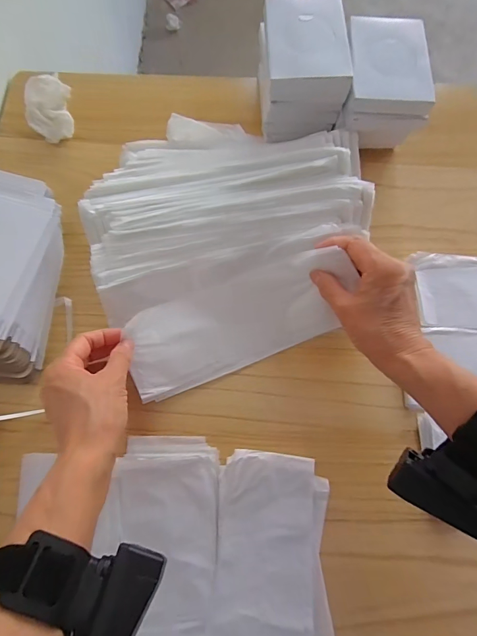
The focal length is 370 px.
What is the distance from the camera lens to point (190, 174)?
39.2 centimetres

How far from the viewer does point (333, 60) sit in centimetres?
36.9

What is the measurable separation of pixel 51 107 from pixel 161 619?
560mm

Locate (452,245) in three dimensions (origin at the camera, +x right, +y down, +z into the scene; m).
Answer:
(0.254, -0.088, 0.451)

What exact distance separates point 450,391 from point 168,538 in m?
0.266

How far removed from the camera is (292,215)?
370 mm

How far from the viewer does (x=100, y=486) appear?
0.250m

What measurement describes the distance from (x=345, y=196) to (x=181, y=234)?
167 millimetres

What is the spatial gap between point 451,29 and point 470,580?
1.526 metres

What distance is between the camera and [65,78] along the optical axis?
1.490 feet

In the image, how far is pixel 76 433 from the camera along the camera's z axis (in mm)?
259

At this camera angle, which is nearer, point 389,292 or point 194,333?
point 389,292

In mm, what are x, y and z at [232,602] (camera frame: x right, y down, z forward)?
(-6, 241, 327)

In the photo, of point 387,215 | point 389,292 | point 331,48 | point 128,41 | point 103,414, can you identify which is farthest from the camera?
point 128,41

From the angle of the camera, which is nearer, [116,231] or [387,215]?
[116,231]

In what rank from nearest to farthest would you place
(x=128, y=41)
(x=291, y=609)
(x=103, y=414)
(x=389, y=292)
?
(x=103, y=414)
(x=389, y=292)
(x=291, y=609)
(x=128, y=41)

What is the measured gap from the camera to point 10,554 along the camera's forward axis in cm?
20.8

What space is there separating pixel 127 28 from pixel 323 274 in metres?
1.057

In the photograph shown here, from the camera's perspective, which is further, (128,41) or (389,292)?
(128,41)

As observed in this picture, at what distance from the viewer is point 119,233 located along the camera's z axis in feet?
1.168

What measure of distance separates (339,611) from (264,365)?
0.717 feet

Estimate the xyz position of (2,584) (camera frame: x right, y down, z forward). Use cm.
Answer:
(-12.6, 14.2, 19.8)

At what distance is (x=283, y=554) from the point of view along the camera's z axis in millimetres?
341
